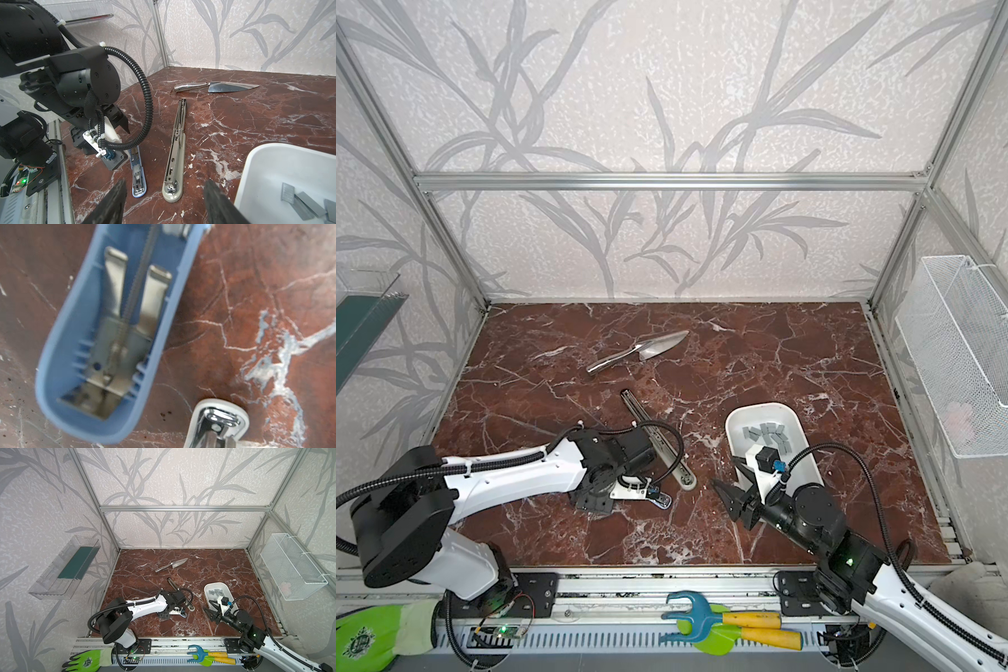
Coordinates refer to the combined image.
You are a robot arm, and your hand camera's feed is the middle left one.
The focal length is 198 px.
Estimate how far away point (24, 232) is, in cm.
7.2
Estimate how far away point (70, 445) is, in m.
0.19
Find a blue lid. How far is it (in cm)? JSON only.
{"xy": [61, 363], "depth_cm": 5.3}
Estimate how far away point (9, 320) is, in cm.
10.3
